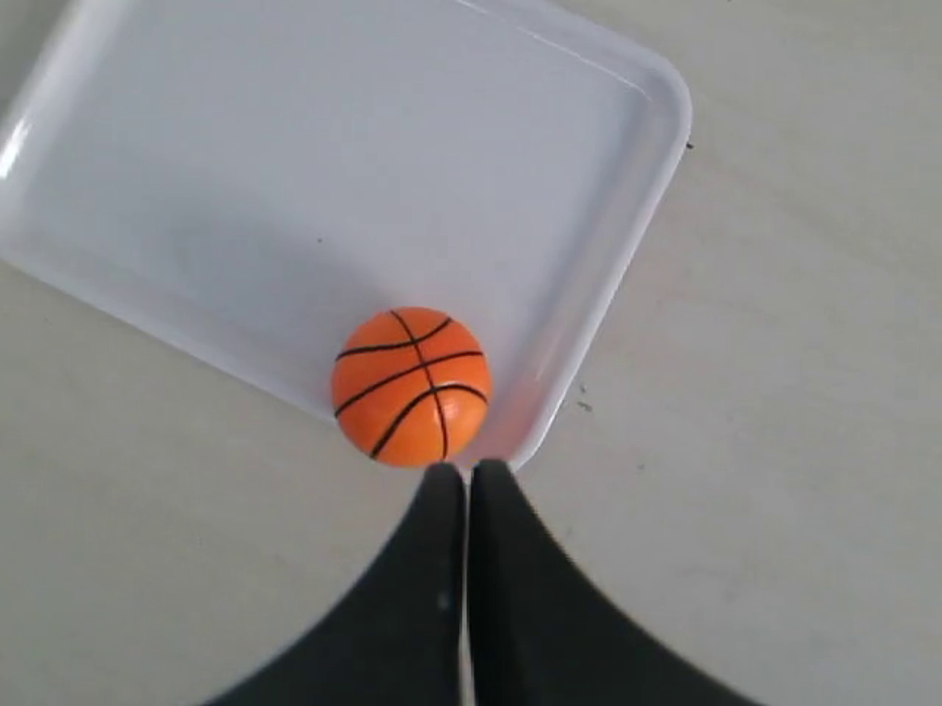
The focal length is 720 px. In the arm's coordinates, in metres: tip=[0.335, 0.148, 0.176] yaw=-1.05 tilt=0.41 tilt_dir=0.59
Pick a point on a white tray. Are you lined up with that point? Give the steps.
White tray: at (296, 177)
Going straight down, the gripper lands at: (470, 432)
Offset right in the image ≈ -0.078 m
Offset up in the image ≈ 0.105 m
Image right, in the arm's axes = (cos(yaw), sin(yaw)) = (cos(-1.05), sin(-1.05)) = (0.498, -0.867)
Image up, in the arm's axes = (-sin(yaw), cos(yaw)) = (0.867, 0.498)
Move = offset right × image right + offset up × image up = -0.078 × (0.498, -0.867) + 0.105 × (0.867, 0.498) = (0.052, 0.120) m
Goal = tip + move = (0.335, 0.148) + (0.052, 0.120) = (0.387, 0.268) m
Distance to move = √(0.052² + 0.120²) = 0.131 m
Lined up (within 0.02 m)? 0.131 ≥ 0.02, so no
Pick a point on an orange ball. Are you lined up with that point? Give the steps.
Orange ball: at (409, 383)
Going straight down, the gripper lands at: (470, 432)
Offset right in the image ≈ -0.021 m
Offset up in the image ≈ 0.018 m
Image right, in the arm's axes = (cos(yaw), sin(yaw)) = (cos(-1.05), sin(-1.05)) = (0.498, -0.867)
Image up, in the arm's axes = (-sin(yaw), cos(yaw)) = (0.867, 0.498)
Move = offset right × image right + offset up × image up = -0.021 × (0.498, -0.867) + 0.018 × (0.867, 0.498) = (0.005, 0.027) m
Goal = tip + move = (0.335, 0.148) + (0.005, 0.027) = (0.340, 0.175) m
Distance to move = √(0.005² + 0.027²) = 0.027 m
Lined up (within 0.02 m)? 0.027 ≥ 0.02, so no
